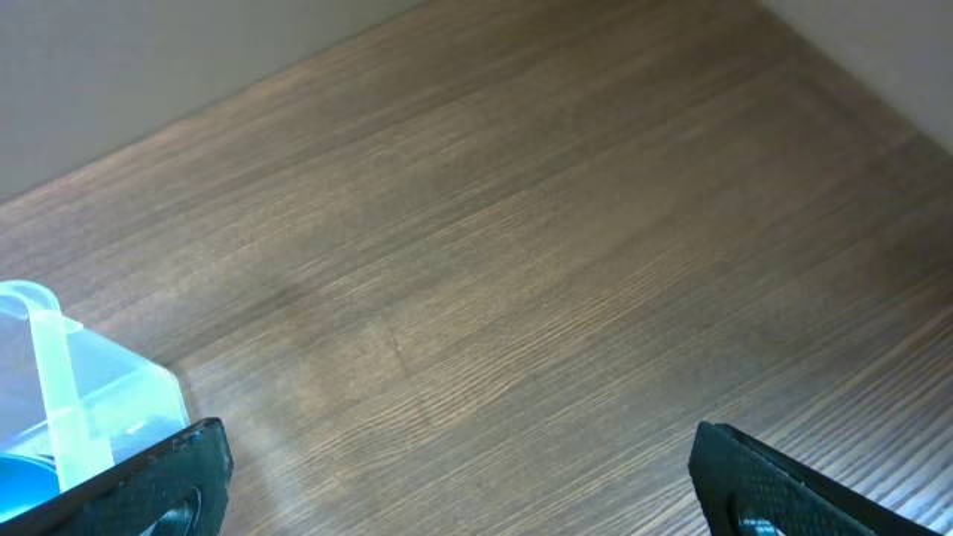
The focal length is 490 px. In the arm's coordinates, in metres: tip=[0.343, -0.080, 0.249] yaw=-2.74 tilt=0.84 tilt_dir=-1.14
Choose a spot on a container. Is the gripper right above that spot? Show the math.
Container: pixel (57, 414)
Spot straight below the gripper: (485, 467)
Gap right in the image ≈ -0.202 m
Gap up in the image ≈ 0.020 m
Image right, in the arm's axes = (cos(yaw), sin(yaw)) = (cos(-2.74), sin(-2.74)) = (-0.920, -0.391)
Image up, in the arm's axes = (-sin(yaw), cos(yaw)) = (0.391, -0.920)
Move = gap right × image right + gap up × image up = -0.202 × (-0.920, -0.391) + 0.020 × (0.391, -0.920) = (0.194, 0.061) m
Goal = tip + move = (0.343, -0.080) + (0.194, 0.061) = (0.537, -0.019) m
Length of the move = √(0.194² + 0.061²) = 0.203 m
Lined up (within 0.02 m)? 0.203 ≥ 0.02, so no
